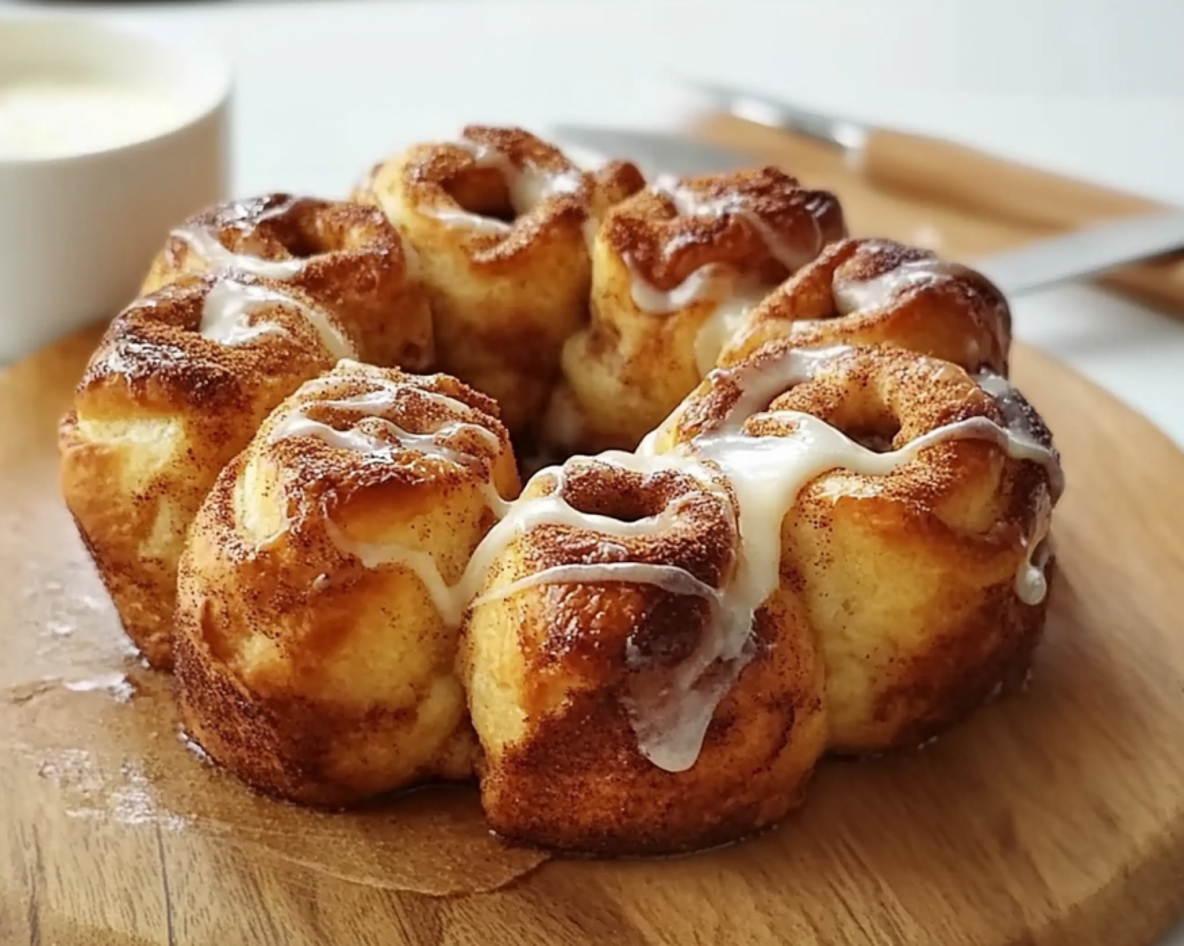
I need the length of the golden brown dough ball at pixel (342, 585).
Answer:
about 85mm
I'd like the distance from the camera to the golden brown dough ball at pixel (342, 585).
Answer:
about 475mm
